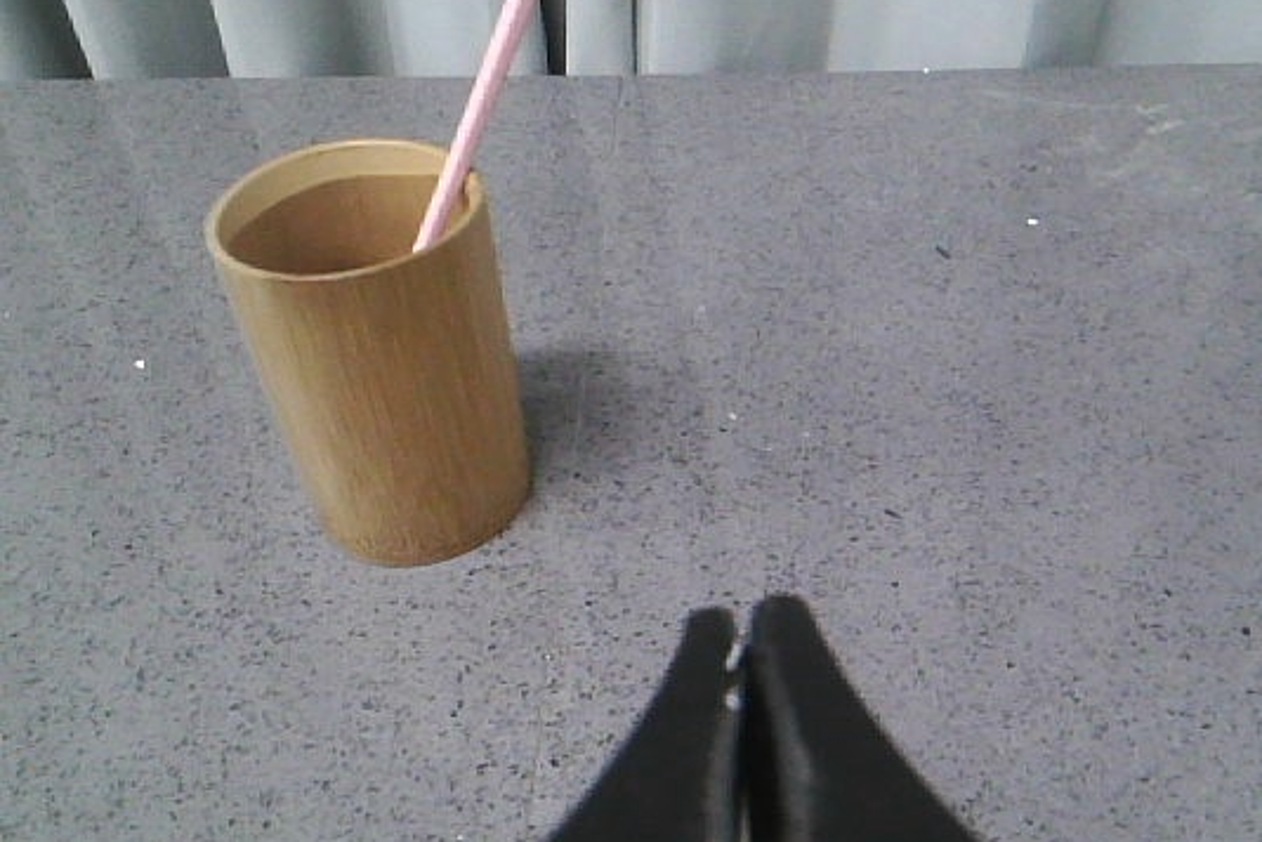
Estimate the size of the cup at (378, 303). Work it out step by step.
Actual span ≈ 14.6 cm
Opposite edges: (318, 145), (471, 546)
Apparent span = √((471 - 318)² + (546 - 145)²) = 429 px
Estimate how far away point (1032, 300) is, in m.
0.54
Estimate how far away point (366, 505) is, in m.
0.39
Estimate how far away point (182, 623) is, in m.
0.40
